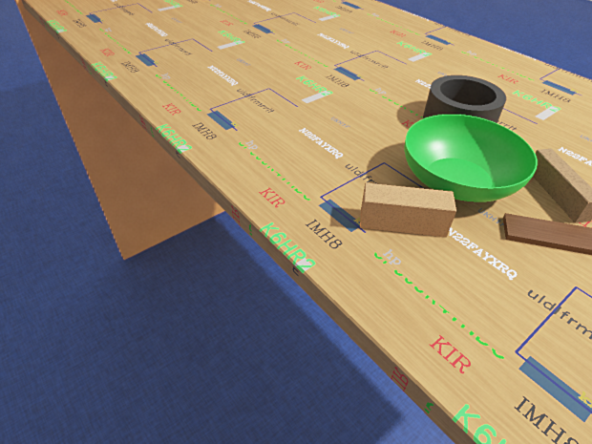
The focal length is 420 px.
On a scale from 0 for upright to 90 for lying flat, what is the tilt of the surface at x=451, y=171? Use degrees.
90 degrees
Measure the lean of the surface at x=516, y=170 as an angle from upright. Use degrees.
43 degrees
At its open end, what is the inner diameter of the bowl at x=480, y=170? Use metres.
0.144 m
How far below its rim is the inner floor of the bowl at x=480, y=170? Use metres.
0.043 m
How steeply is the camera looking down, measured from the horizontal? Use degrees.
45 degrees
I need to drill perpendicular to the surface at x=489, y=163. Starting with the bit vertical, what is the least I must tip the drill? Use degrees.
30 degrees
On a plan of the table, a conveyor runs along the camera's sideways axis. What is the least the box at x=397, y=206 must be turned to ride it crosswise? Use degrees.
82 degrees
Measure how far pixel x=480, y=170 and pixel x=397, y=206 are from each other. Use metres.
0.168 m
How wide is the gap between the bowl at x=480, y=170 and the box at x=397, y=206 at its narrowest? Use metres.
0.005 m
